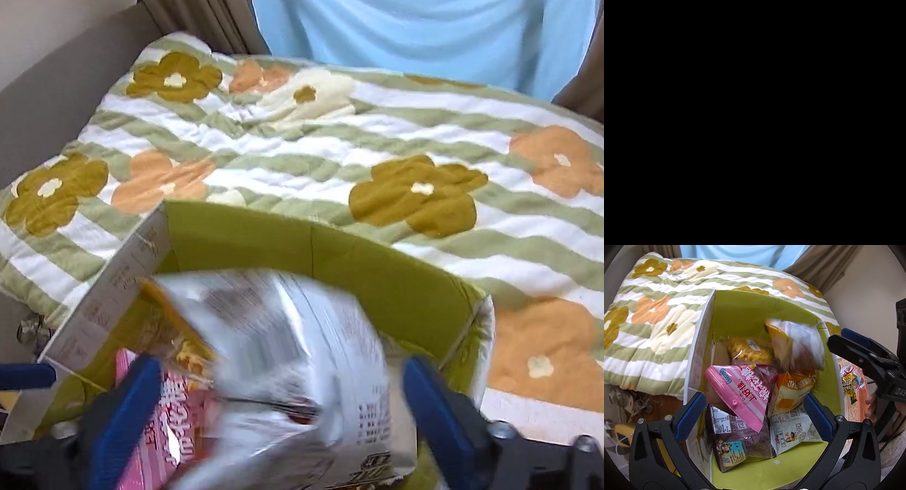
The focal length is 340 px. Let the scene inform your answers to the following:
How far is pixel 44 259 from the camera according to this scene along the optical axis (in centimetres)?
57.0

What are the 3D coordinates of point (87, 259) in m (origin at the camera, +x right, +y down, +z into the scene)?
(-0.421, 0.022, 0.579)

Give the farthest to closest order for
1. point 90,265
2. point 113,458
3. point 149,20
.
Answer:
point 149,20, point 90,265, point 113,458

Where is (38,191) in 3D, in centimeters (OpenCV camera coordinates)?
(-65.5, -14.7, 66.3)

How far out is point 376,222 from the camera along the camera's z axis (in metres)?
0.57

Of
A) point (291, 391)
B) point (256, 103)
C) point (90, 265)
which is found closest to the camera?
point (291, 391)

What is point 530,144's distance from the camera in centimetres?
62.7

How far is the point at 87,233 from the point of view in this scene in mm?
616

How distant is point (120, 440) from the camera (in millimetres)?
75

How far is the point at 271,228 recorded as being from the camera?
0.740 ft

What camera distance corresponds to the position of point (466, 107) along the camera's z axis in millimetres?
727

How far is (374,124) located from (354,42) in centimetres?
55.4

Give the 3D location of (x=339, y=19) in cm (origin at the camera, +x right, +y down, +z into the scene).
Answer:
(14.5, -80.5, 101.5)

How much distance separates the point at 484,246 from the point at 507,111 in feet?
1.46

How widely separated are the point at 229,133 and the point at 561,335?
824 millimetres

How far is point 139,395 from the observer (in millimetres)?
91

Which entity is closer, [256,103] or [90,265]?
[90,265]

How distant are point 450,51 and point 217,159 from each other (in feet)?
2.86

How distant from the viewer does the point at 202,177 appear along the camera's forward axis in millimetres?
740

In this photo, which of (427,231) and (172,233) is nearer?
(172,233)

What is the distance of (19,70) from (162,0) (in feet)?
1.89

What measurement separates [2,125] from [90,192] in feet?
1.47
